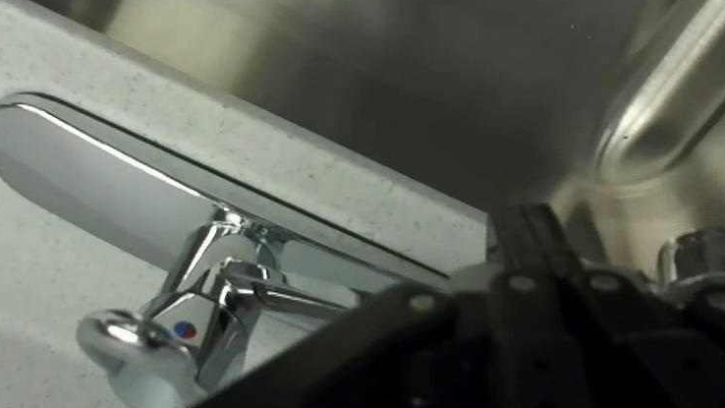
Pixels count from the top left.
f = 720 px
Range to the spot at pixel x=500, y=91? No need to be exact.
44 cm
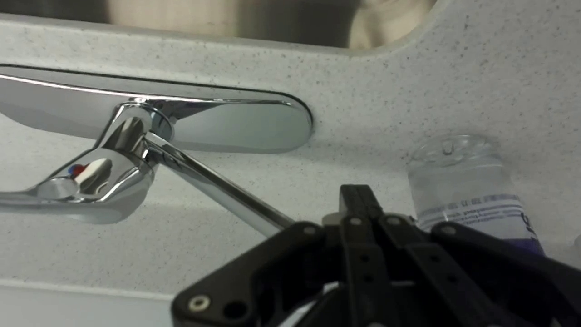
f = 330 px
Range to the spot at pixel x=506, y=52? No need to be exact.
21 cm
